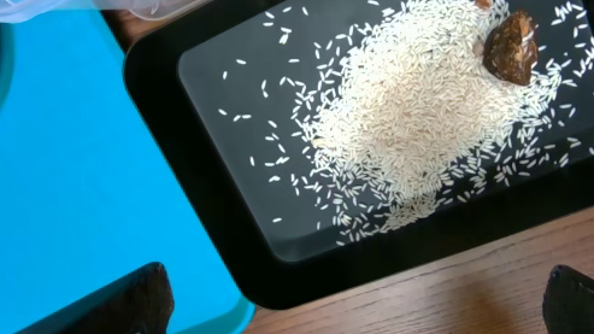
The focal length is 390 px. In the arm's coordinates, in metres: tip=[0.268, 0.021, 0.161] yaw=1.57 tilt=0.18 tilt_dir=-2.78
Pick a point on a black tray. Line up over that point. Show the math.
Black tray: pixel (284, 274)
Spot straight below the gripper: (373, 130)
Offset right in the image ≈ -0.061 m
Offset up in the image ≈ -0.106 m
Image right, in the arm's axes = (cos(yaw), sin(yaw)) = (cos(1.57), sin(1.57)) = (0.001, 1.000)
Image up, in the arm's axes = (-sin(yaw), cos(yaw)) = (-1.000, 0.001)
Move = offset right × image right + offset up × image up = -0.061 × (0.001, 1.000) + (-0.106) × (-1.000, 0.001) = (0.106, -0.061) m
Target = tip + move = (0.268, 0.021) + (0.106, -0.061) = (0.374, -0.040) m
Distance to move = √(0.106² + (-0.061)²) = 0.122 m
Lined up to begin with (within 0.02 m)? 0.122 ≥ 0.02, so no
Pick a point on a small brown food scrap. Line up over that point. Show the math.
Small brown food scrap: pixel (510, 59)
Spot straight below the gripper: (373, 130)
Offset right in the image ≈ 0.071 m
Offset up in the image ≈ 0.047 m
Image right, in the arm's axes = (cos(yaw), sin(yaw)) = (cos(1.57), sin(1.57)) = (0.001, 1.000)
Image up, in the arm's axes = (-sin(yaw), cos(yaw)) = (-1.000, 0.001)
Move = offset right × image right + offset up × image up = 0.071 × (0.001, 1.000) + 0.047 × (-1.000, 0.001) = (-0.047, 0.071) m
Target = tip + move = (0.268, 0.021) + (-0.047, 0.071) = (0.221, 0.092) m
Distance to move = √((-0.047)² + 0.071²) = 0.085 m
Lined up to begin with (within 0.02 m)? 0.085 ≥ 0.02, so no
